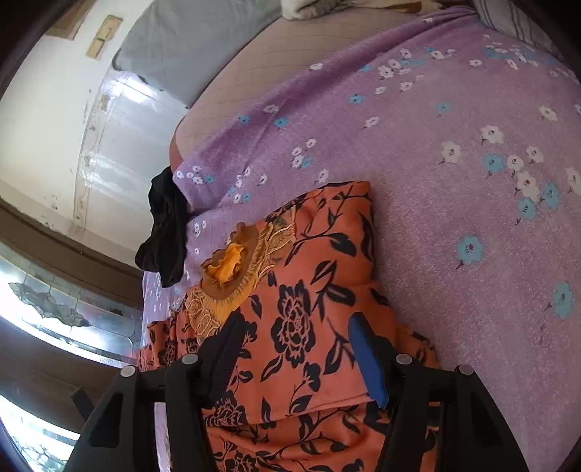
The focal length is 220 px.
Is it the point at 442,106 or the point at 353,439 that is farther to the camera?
the point at 442,106

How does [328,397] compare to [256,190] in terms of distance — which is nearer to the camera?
[328,397]

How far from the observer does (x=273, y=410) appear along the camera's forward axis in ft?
0.559

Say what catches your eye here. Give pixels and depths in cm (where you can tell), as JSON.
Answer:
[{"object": "garment", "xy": [309, 309], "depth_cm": 17.4}, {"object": "grey pillow", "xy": [203, 40]}]

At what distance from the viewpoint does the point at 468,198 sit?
0.439 ft

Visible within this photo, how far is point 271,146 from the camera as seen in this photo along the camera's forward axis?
37.8 centimetres

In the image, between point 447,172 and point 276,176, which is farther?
point 276,176

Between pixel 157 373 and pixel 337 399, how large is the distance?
11.3 centimetres

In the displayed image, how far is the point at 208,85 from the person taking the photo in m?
0.410

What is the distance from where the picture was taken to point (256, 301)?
0.816 feet

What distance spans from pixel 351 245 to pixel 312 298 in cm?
5.2

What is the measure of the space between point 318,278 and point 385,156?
152 mm

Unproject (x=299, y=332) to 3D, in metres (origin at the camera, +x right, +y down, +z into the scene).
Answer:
(0.004, 0.066, 0.184)

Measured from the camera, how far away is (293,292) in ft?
0.656

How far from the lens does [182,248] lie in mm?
515

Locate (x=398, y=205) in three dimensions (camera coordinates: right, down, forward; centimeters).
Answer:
(9.4, -4.5, 18.1)

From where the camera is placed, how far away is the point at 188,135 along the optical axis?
1.409ft

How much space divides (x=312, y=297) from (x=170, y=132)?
198.4 cm
